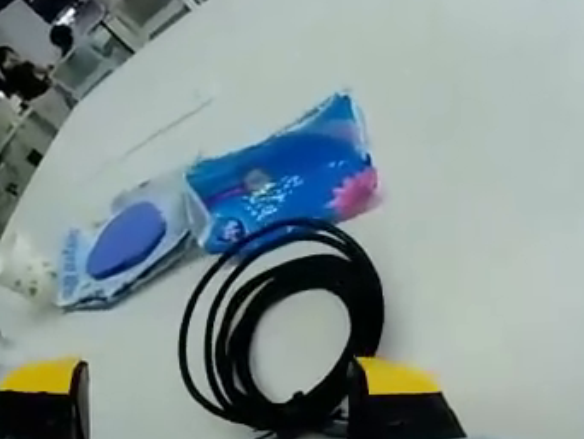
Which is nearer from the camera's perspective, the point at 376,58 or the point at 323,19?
the point at 376,58

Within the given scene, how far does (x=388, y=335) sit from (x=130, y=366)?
191mm

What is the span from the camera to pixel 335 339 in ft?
0.595

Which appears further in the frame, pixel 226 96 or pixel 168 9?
pixel 168 9

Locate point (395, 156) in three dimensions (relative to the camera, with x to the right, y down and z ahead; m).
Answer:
(0.069, -0.040, 0.228)

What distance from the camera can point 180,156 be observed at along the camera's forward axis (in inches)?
15.13

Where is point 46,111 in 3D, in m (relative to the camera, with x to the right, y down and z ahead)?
(-2.503, -1.129, 2.999)

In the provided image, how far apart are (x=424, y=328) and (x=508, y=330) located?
42 millimetres

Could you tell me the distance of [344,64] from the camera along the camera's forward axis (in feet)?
1.033

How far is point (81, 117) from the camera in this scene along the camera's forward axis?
0.889 metres

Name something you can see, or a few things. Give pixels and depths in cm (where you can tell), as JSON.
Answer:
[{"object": "blue tissue pack", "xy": [286, 171], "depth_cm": 25.2}, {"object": "black cable", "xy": [280, 333]}]

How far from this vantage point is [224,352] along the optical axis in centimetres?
19.7

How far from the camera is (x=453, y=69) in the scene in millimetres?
238

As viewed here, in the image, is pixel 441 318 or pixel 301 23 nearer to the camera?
pixel 441 318

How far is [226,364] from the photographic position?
0.628 feet

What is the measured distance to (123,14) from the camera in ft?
6.724

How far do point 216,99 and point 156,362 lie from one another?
31.1 cm

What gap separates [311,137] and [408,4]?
213mm
